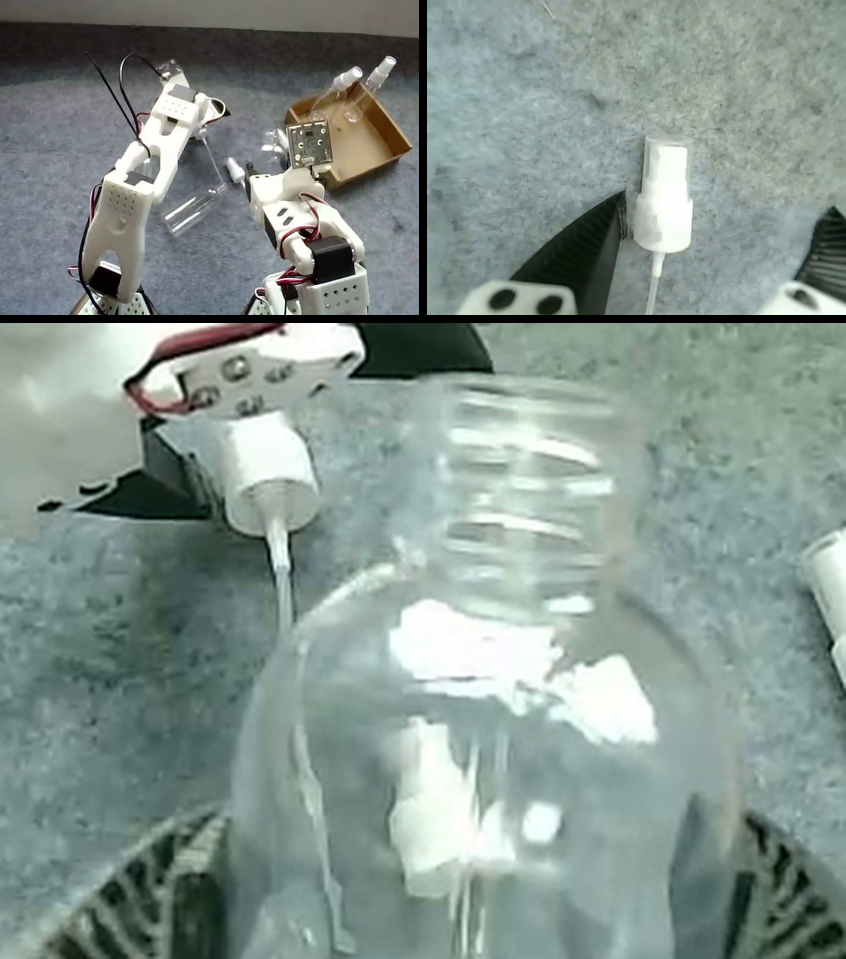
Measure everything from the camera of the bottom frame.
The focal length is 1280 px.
Prompt: I need the actual distance from pixel <152, 624> to pixel <727, 923>, not the on-screen one. Report lengths in centimeters. Just the number.
Response: 20.7

Prompt: Quick one: pixel <842, 869> nearer the lens than pixel <83, 547>? Return a boolean.
Response: true

Prompt: From the camera, how far is pixel <727, 923>? Report lengths in centimeters. Just the number.
Response: 13.0

Prompt: Camera-to-pixel <152, 624> range? Report lengths in centimeters. Just the number.
Response: 31.0

